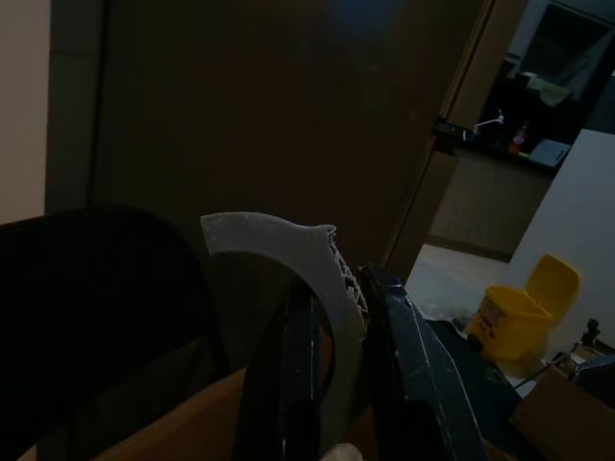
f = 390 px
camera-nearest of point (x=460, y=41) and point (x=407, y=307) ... point (x=407, y=307)
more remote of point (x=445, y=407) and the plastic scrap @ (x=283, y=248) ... plastic scrap @ (x=283, y=248)
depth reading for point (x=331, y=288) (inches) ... 3.3
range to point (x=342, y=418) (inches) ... 3.3
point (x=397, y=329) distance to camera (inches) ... 2.9
